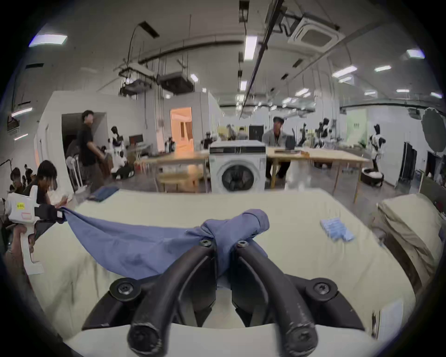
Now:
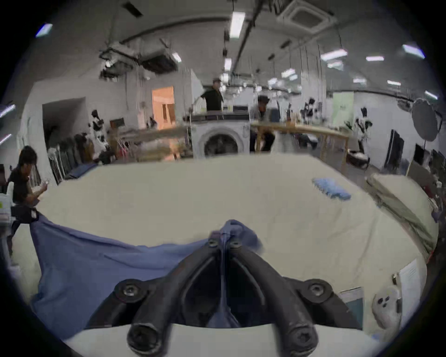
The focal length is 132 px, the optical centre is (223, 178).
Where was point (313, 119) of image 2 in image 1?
[327, 139]
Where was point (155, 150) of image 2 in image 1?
[174, 175]
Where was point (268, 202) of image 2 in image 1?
[277, 248]
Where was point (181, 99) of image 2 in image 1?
[198, 118]
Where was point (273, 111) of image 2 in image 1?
[288, 137]
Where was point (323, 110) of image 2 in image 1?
[337, 128]
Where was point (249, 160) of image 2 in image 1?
[264, 197]
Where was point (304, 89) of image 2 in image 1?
[317, 107]
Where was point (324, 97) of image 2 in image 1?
[338, 113]
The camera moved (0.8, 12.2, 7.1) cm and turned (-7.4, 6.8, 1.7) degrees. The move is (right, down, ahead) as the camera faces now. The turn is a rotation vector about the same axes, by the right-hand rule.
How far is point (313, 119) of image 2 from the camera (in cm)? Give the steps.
Same point in image 1: (327, 139)
Lens distortion: too large to triangulate
Estimated depth ≈ 306.2 cm
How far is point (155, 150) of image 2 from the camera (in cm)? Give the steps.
Same point in image 1: (174, 175)
Lens distortion: too large to triangulate
Estimated depth ≈ 162.0 cm
